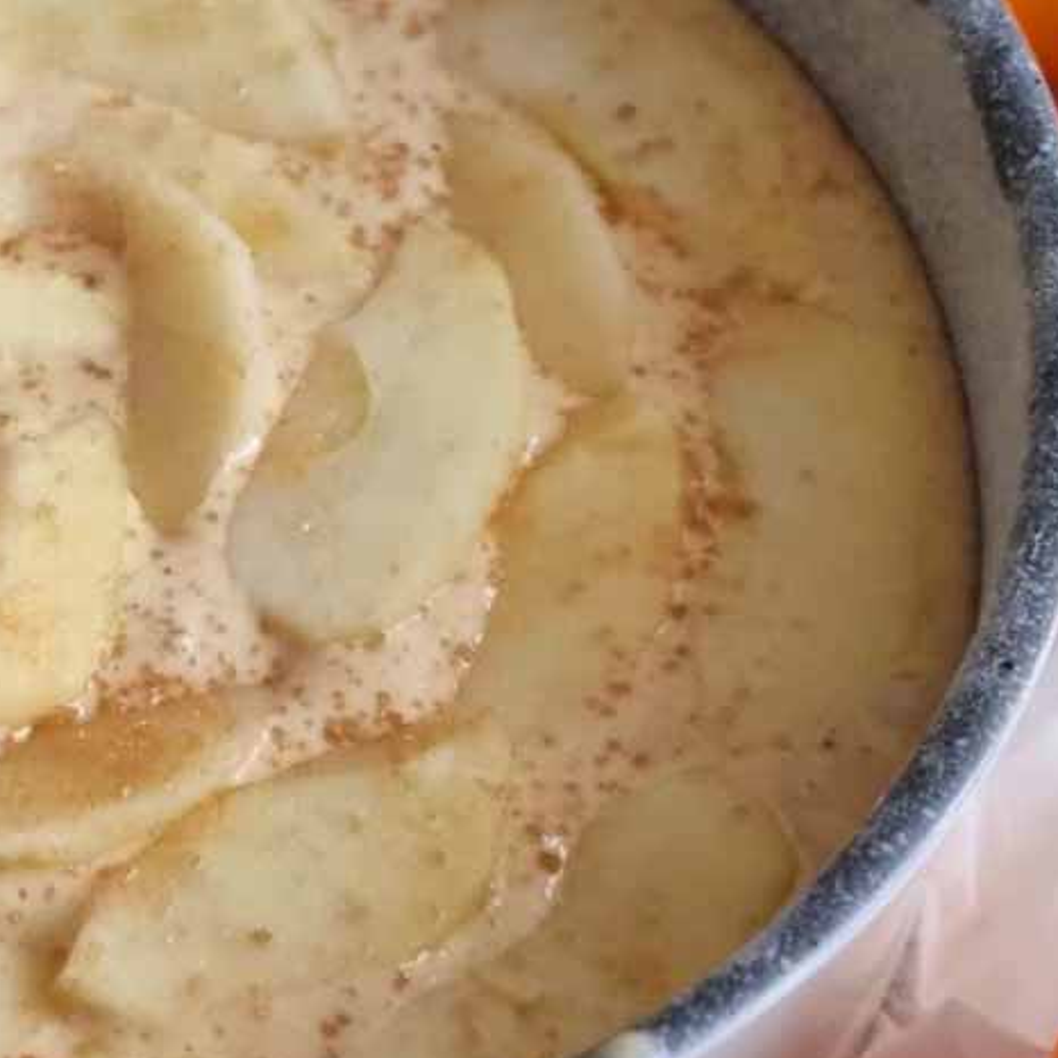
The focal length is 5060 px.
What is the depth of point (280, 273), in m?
0.538
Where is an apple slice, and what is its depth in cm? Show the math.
Pixel: (832, 552)
Endpoints: (832, 847), (836, 318)
Span in pixels = sqrt((836 - 832)^2 + (847 - 318)^2) = 529 px
True span: about 5.4 cm
Depth = focal length * true span / span in pixels = 5060 * 5.4 / 529 = 51.7 cm
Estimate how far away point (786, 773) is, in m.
0.501
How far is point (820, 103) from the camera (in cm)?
55.5
